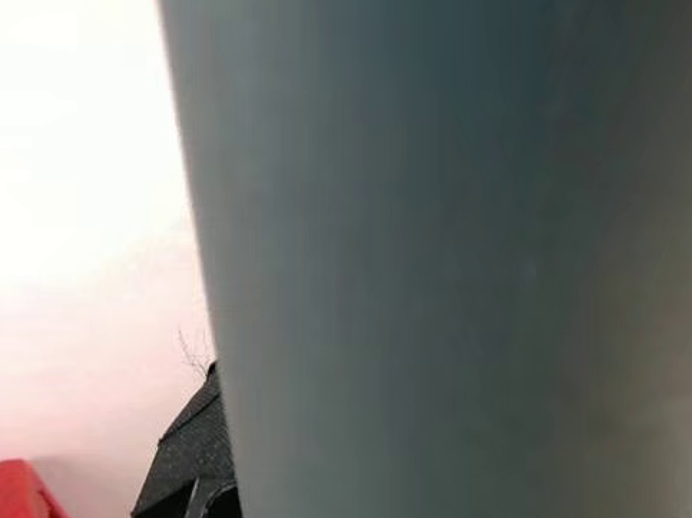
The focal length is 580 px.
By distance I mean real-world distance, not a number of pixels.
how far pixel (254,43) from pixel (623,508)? approximately 5.2 cm
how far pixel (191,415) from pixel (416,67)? approximately 5.7 cm
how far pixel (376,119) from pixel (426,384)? approximately 2.2 cm
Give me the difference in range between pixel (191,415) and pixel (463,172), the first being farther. approximately 3.8 cm
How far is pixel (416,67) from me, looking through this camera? approximately 3.6 cm
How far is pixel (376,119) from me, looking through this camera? approximately 3.8 cm
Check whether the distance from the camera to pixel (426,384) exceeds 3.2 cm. yes
